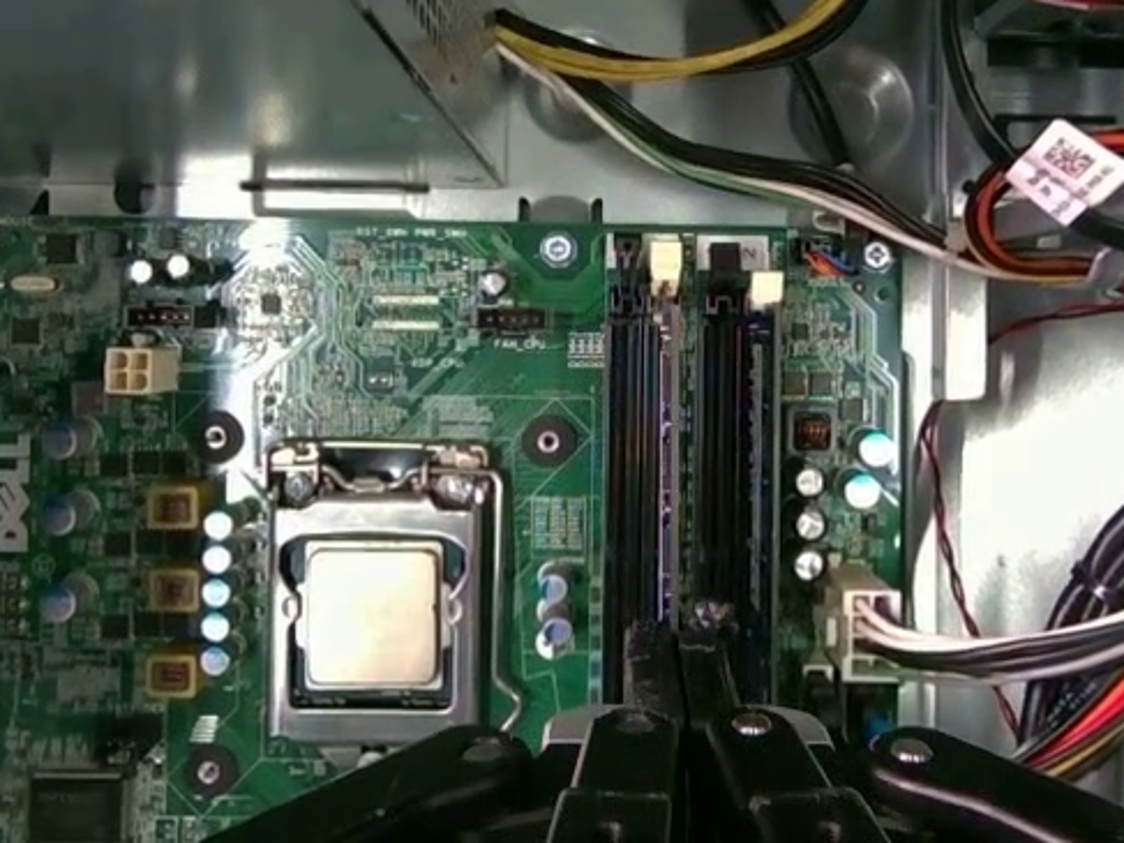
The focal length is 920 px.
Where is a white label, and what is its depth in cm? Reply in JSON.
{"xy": [1067, 172], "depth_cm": 13.7}
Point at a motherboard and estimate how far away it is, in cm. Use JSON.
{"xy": [261, 502], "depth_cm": 20.5}
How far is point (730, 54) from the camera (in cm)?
17.4
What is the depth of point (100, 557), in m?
0.206
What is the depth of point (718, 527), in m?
0.201
